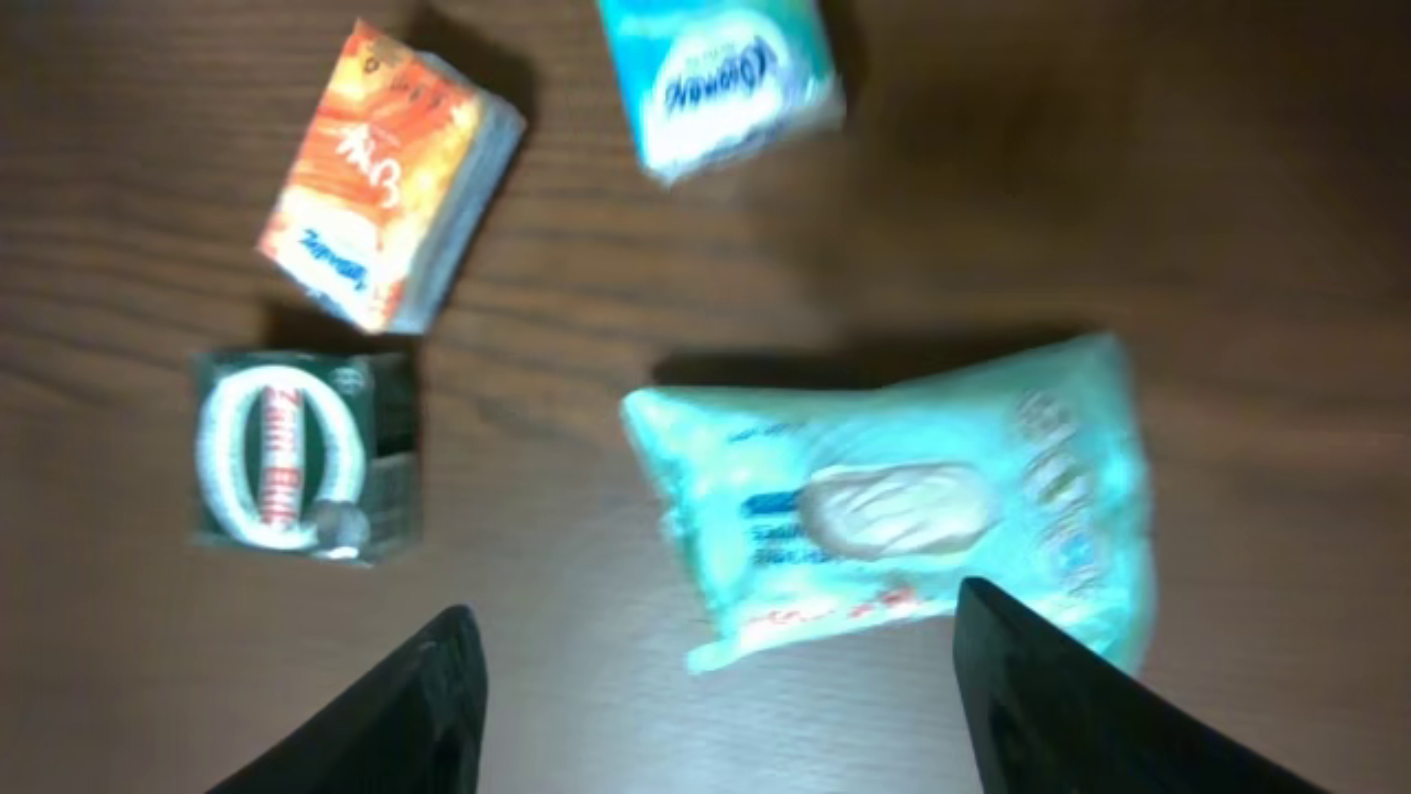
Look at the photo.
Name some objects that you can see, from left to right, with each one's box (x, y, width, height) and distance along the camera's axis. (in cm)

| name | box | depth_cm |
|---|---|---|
| dark green box | [196, 351, 223, 214] | 21.3 |
| orange and white box | [258, 20, 267, 313] | 19.2 |
| light blue packet | [600, 0, 244, 183] | 17.1 |
| light blue packet | [622, 335, 533, 338] | 17.1 |

